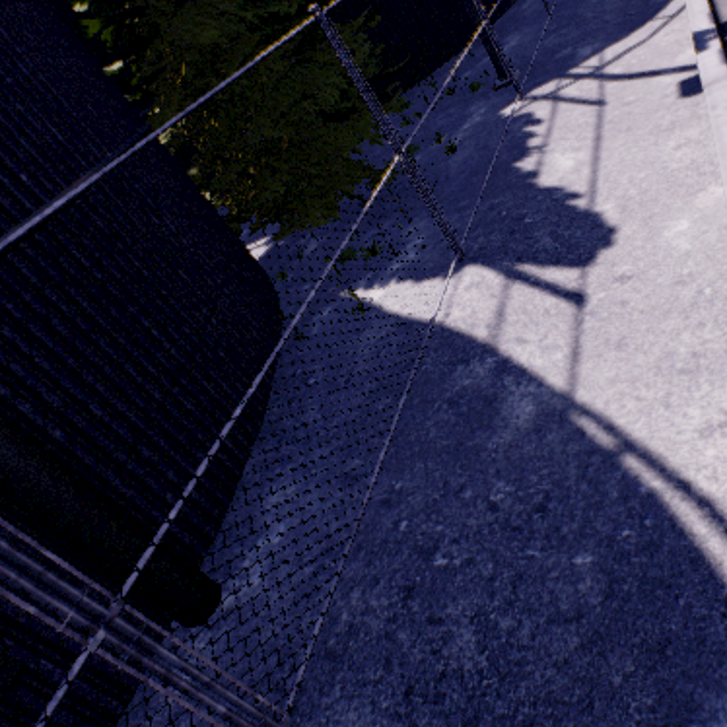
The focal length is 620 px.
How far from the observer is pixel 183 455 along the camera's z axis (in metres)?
6.19

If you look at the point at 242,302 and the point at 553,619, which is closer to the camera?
the point at 553,619

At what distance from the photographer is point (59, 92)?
6.81 meters

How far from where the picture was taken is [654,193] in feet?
22.1

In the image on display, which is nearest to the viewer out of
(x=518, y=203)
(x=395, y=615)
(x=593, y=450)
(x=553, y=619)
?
(x=553, y=619)

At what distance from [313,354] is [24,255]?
3.27m

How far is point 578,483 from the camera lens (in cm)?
452

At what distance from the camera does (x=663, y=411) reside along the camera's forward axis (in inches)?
177

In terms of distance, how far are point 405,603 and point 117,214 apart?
15.7 feet

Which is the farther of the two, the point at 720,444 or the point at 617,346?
the point at 617,346

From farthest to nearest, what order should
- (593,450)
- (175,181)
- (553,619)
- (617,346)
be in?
(175,181) > (617,346) > (593,450) > (553,619)

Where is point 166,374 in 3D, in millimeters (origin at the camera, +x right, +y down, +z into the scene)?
(-1819, 76, 6361)

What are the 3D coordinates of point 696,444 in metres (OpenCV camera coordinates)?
(2.37, 0.57, 4.13)

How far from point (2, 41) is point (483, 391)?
564 centimetres

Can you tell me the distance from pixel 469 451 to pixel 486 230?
364cm

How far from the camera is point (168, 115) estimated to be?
9798 mm

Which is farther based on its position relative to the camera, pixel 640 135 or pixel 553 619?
pixel 640 135

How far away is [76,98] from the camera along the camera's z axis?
23.4ft

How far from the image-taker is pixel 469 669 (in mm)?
3914

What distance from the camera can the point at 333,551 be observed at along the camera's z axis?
5.10m

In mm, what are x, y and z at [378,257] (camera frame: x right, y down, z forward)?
(263, -1562, 9061)

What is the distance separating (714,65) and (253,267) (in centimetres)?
704

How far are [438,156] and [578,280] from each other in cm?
562
